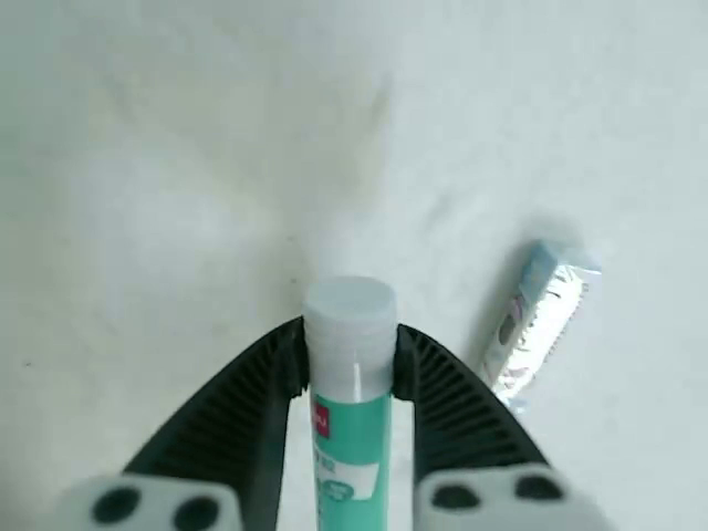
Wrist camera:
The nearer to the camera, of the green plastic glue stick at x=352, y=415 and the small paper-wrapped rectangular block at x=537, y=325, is the green plastic glue stick.
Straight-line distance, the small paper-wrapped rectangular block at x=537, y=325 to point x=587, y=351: 33 mm.
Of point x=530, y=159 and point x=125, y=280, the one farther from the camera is point x=125, y=280.
